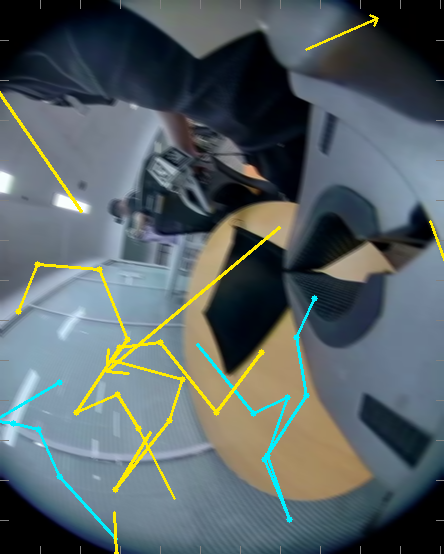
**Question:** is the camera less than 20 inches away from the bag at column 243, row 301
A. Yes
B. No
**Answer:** A

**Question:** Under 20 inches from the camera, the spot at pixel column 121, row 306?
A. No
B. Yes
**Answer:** A

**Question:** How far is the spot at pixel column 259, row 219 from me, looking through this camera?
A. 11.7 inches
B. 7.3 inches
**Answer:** A

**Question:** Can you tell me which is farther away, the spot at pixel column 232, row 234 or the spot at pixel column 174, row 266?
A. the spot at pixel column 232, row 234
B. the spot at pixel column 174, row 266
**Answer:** B

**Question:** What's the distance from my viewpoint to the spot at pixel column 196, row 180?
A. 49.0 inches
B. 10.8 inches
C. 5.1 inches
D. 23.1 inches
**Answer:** B

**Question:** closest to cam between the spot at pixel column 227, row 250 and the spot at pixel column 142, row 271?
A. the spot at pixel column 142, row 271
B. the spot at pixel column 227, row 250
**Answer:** B

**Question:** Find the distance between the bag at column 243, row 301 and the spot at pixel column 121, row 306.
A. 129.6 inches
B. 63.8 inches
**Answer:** B

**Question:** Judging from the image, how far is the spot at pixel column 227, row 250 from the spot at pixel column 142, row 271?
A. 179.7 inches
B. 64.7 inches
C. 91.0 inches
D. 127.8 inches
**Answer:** D

